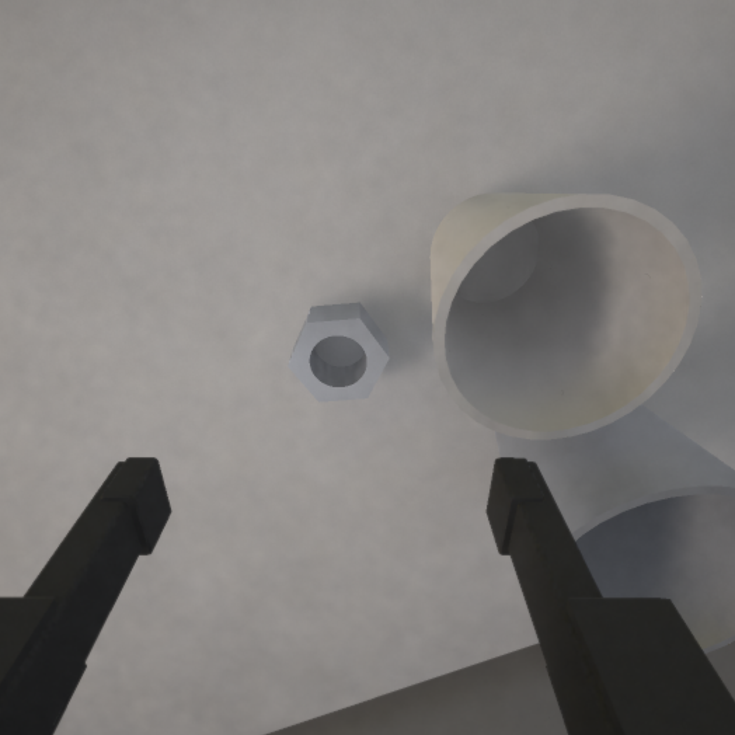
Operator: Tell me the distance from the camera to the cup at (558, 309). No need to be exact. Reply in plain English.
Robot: Depth: 18cm.
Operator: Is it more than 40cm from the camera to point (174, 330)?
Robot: No
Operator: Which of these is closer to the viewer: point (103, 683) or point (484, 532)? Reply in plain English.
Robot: Point (484, 532) is closer.
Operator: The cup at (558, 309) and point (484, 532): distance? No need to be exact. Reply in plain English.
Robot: approx 16cm
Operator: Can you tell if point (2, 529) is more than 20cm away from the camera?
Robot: Yes
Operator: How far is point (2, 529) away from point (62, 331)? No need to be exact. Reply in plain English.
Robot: Approximately 15cm.
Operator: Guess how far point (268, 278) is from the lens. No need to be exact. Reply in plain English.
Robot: It's roughly 21cm from the lens.
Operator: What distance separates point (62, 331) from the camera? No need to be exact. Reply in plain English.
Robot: Roughly 22cm.
